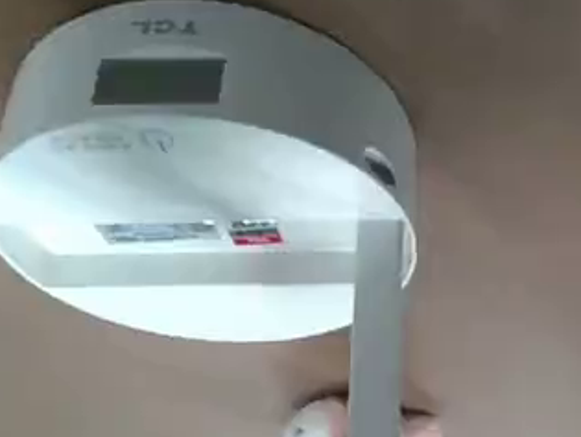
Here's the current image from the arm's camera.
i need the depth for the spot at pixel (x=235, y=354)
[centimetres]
35.9

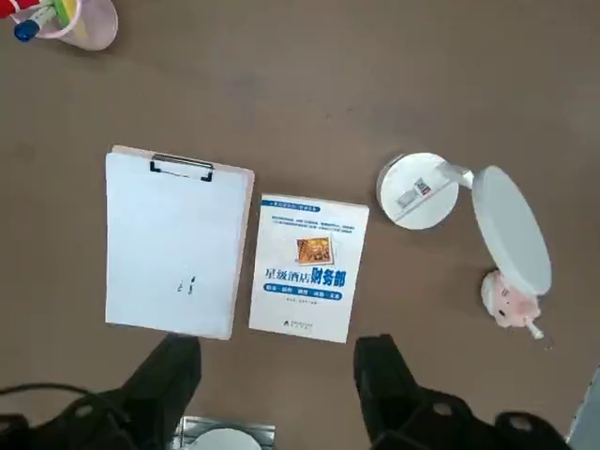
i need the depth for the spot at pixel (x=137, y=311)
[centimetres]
63.9

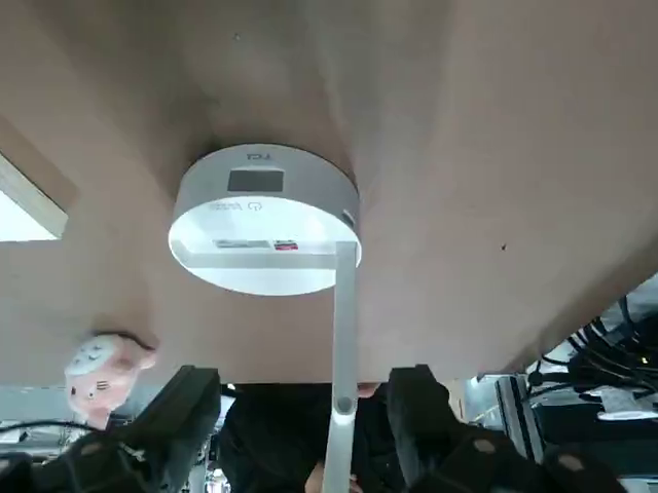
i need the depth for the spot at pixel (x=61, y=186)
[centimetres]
24.6

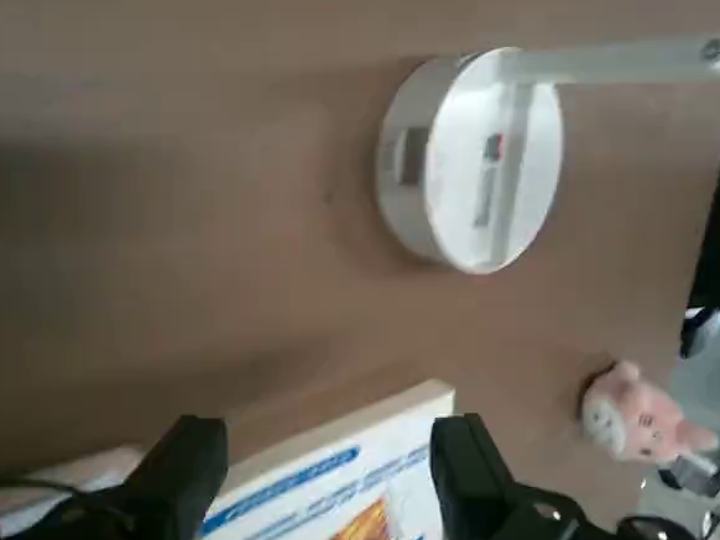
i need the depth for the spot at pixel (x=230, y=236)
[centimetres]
20.8

